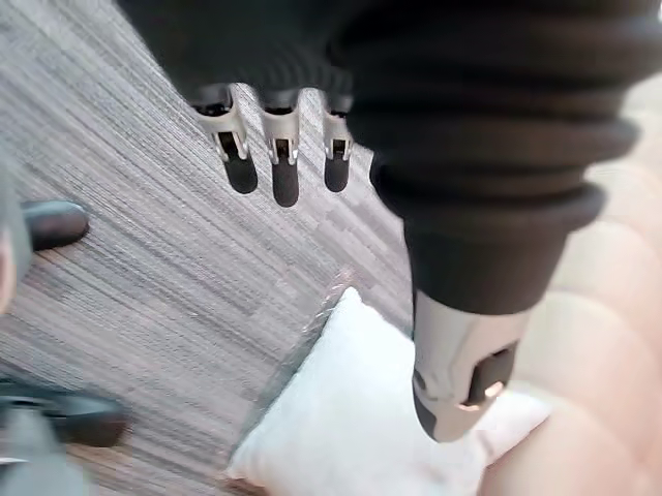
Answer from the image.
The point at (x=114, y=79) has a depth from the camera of 48.5 centimeters.
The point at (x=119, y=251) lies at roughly 49.1 centimeters from the camera.
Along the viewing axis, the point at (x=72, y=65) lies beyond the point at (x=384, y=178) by 39.7 centimeters.
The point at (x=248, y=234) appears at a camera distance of 59.1 centimeters.
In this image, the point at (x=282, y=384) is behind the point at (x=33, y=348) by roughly 18.0 centimeters.
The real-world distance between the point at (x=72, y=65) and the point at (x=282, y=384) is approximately 62.7 centimeters.
